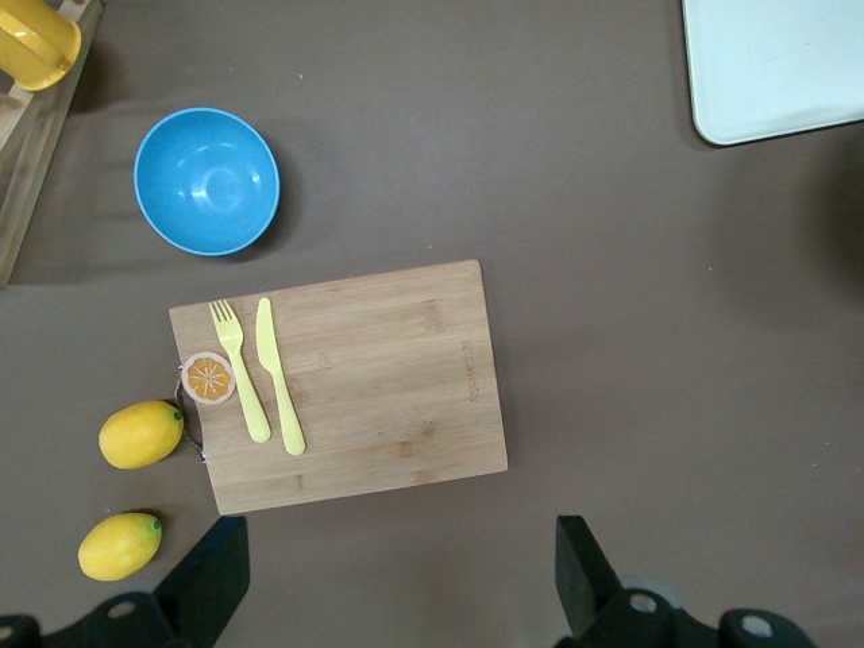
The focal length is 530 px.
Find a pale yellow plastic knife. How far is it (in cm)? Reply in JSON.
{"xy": [265, 331], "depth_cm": 54.8}
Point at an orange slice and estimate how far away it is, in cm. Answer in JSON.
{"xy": [205, 371], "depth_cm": 55.1}
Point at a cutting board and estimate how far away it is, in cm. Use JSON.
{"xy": [388, 363], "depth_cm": 56.0}
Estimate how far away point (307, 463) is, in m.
0.576
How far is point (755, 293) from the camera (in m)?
0.576
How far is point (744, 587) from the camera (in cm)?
63.3
